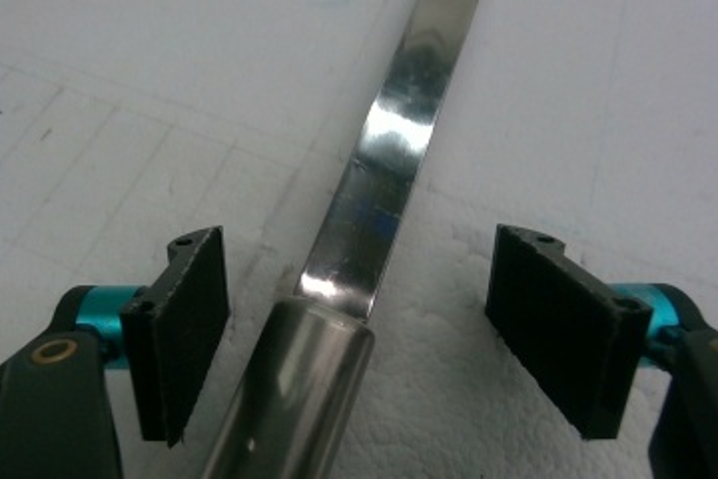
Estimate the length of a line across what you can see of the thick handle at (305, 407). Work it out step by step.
Real size ≈ 2.1 cm
Opposite edges: (241, 382), (343, 423)
Size in pixels = √((343 − 241)² + (423 − 382)²) = 110 px
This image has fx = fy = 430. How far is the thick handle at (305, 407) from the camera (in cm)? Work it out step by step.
Distance from the camera = focal length × real size / size in pixels = 430 × 2.1 / 110 = 8.2 cm
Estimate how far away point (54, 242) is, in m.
0.108
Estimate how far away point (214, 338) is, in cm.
8.4
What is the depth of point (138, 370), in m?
0.064
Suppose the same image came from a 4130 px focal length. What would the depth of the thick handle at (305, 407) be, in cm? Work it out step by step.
Distance from the camera = focal length × real size / size in pixels = 4130 × 2.1 / 110 = 78.8 cm
